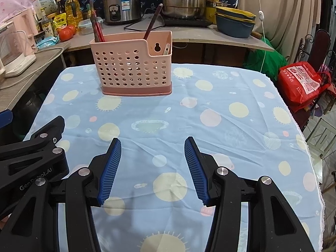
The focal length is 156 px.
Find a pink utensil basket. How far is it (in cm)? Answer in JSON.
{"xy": [132, 65], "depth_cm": 34.4}
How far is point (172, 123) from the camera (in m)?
0.320
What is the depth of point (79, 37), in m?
0.778
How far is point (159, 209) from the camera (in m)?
0.193
